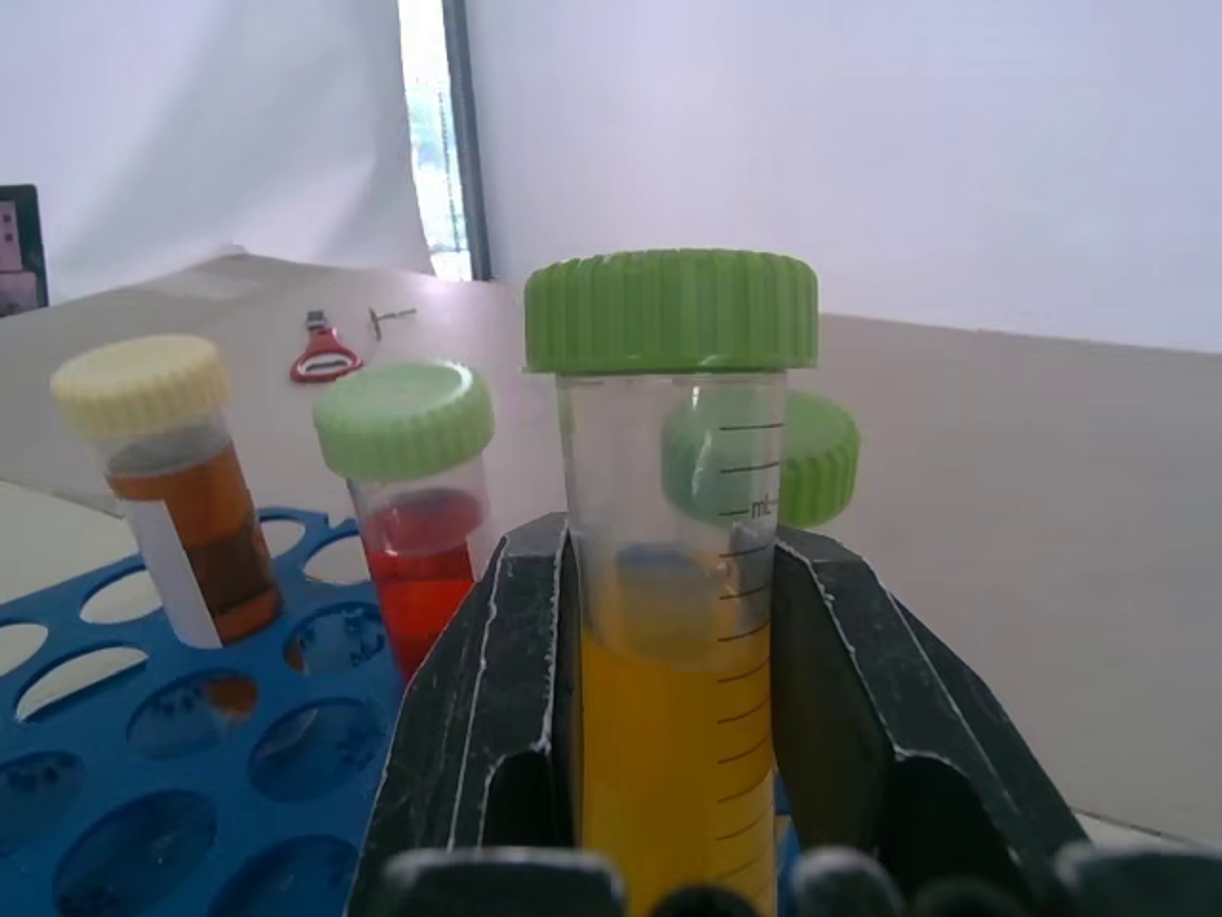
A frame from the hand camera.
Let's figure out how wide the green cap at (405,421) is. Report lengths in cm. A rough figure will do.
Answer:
Around 4 centimeters across.
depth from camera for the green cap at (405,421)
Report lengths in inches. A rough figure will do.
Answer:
6 inches from the camera.
